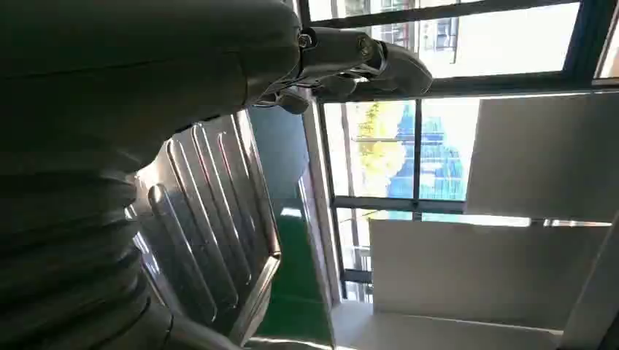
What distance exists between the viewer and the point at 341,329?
12.791ft

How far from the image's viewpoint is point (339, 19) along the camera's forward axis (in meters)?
2.75
